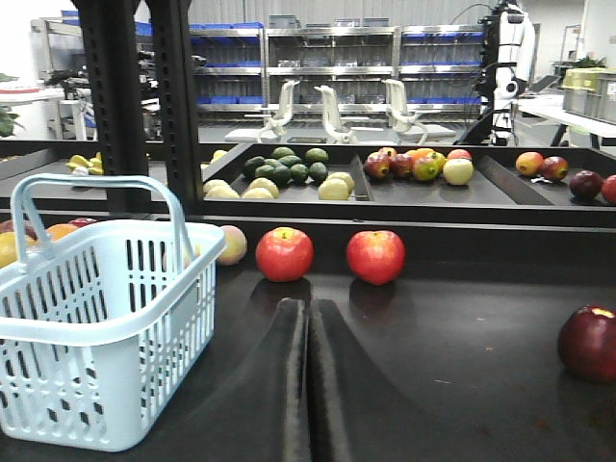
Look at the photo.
[request] Could you figure out which of the spot at pixel x=17, y=213 and the spot at pixel x=368, y=377 is farther away?
A. the spot at pixel x=17, y=213
B. the spot at pixel x=368, y=377
[reply] A. the spot at pixel x=17, y=213
[request] What's the z-distance of the spot at pixel x=240, y=368 from the camera?
A. 0.6 inches
B. 3.3 inches
C. 1.0 inches
D. 1.8 inches
[reply] B. 3.3 inches
[request] Compared with the spot at pixel x=496, y=34, is the spot at pixel x=505, y=265 farther from the camera?
A. No
B. Yes
[reply] A. No
